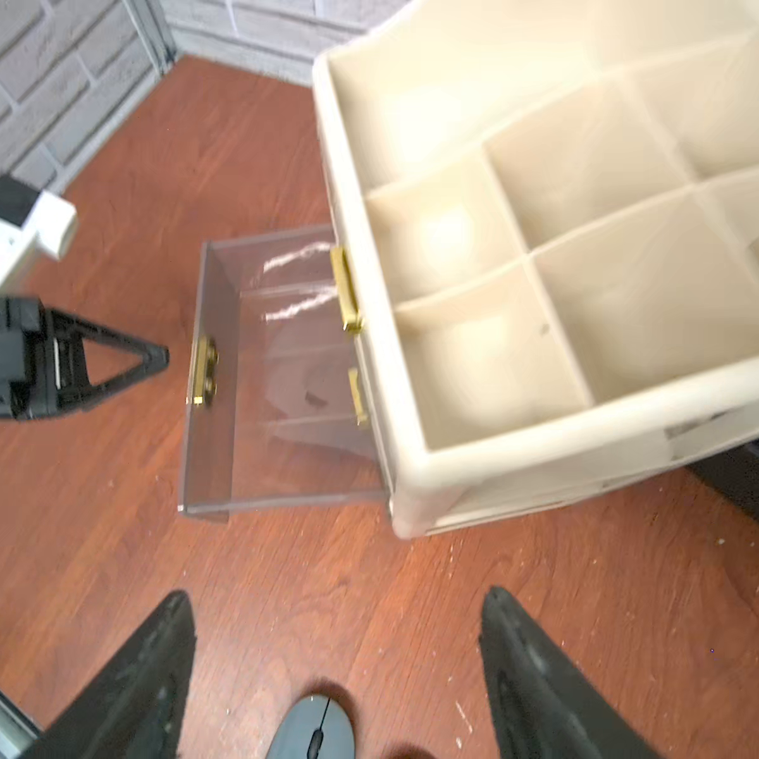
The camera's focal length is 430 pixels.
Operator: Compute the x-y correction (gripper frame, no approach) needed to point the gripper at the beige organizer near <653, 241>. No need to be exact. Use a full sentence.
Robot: Lining the jaws up with the beige organizer near <653, 241> requires a translation of 4 inches right and 2 inches up.
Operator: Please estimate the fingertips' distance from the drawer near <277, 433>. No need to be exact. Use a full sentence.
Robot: The straight-line distance between the gripper tips and the drawer near <277, 433> is 13 inches.
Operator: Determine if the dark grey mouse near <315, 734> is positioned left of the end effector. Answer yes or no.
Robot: Yes
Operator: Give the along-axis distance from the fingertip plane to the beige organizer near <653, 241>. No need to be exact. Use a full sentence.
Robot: The forward offset of the beige organizer near <653, 241> from the gripper's fingertips along the approach axis is 4 inches.
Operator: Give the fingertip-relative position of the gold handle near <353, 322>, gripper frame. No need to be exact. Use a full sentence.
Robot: The fingertips will meet the gold handle near <353, 322> after a gripper-frame move of 0 inches right, 1 inch up and 4 inches forward.
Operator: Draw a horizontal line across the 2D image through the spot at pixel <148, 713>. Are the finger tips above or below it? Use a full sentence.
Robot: The finger tips appear above the spot at pixel <148, 713> in the 2D image.
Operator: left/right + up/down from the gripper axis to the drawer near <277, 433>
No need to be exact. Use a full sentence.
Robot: The sideways and vertical offset from the gripper's axis to the drawer near <277, 433> is 3 inches left and 5 inches down.
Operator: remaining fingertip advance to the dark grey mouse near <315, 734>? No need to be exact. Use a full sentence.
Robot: Along the tool axis, the dark grey mouse near <315, 734> sits beyond the tool tip by 4 inches.
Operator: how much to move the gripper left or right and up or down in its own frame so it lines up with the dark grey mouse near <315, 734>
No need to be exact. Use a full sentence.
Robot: The in-plane displacement from the gripper axis to the dark grey mouse near <315, 734> amounts to 1 inch left and 10 inches down.
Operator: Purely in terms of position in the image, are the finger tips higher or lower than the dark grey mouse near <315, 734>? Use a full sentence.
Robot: The finger tips are higher in the image.
